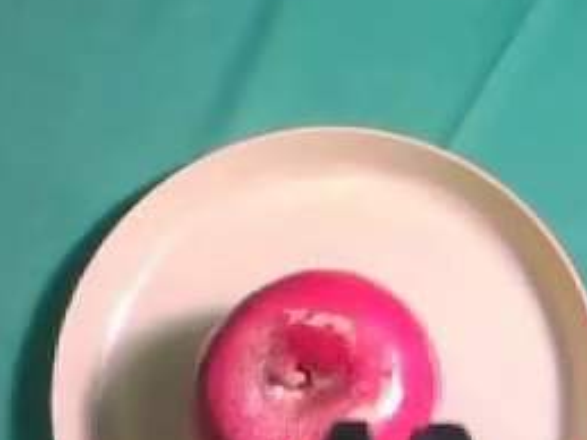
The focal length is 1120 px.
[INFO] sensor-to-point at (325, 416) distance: 325 mm.
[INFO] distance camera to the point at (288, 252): 411 mm.
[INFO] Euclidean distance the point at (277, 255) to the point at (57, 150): 92 mm.
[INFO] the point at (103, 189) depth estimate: 423 mm.
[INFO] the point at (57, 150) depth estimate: 428 mm.
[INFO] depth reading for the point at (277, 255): 410 mm.
